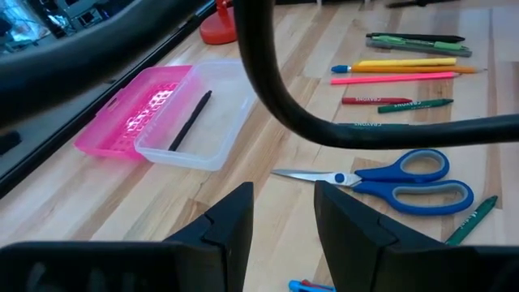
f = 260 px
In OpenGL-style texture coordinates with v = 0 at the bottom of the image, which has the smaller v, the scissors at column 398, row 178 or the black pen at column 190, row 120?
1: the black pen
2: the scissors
2
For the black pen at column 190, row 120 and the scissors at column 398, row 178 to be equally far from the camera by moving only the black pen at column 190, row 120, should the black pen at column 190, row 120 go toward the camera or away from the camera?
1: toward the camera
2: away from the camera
1
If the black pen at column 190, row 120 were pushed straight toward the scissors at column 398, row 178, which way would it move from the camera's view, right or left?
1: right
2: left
1
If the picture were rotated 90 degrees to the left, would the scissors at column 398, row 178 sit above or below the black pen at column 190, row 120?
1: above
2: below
1
